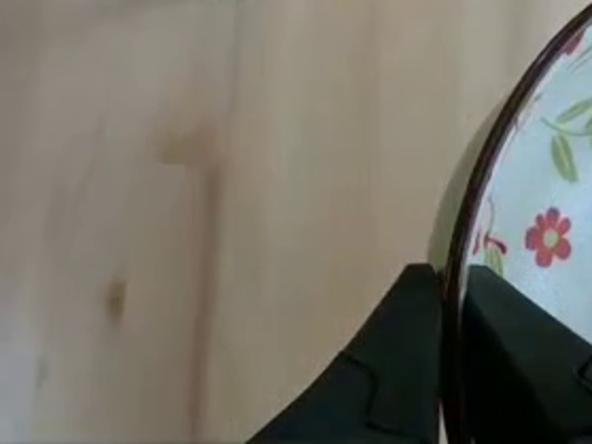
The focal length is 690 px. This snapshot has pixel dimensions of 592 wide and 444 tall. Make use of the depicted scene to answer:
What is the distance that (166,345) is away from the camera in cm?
33.9

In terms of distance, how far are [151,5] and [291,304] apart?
224mm

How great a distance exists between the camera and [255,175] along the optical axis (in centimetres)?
21.2

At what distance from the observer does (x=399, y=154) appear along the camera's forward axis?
0.224 m

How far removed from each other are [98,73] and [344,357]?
0.311 meters

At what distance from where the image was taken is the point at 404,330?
8.1 cm

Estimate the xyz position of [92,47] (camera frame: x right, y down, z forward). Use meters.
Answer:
(-0.100, -0.087, 0.357)

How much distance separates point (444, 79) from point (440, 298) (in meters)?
0.156

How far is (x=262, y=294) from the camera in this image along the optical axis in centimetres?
20.6

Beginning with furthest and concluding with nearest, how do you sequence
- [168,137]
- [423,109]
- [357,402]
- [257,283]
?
1. [168,137]
2. [423,109]
3. [257,283]
4. [357,402]

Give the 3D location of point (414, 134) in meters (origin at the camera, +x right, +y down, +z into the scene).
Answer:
(0.040, -0.029, 0.226)

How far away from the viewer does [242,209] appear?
20.9cm

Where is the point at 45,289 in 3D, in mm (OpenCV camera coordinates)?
(-111, 30, 332)

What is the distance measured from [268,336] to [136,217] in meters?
0.162

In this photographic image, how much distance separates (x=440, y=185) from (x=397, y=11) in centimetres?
6.3

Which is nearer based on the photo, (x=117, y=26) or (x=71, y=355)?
(x=71, y=355)

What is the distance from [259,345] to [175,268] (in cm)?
15.3

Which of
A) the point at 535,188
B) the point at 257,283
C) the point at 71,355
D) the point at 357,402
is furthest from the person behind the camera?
the point at 71,355

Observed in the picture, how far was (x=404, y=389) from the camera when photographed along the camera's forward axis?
67 mm

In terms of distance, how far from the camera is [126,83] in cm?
35.8

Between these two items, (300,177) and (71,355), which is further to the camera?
(71,355)

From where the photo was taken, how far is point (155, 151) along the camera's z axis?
0.355 m
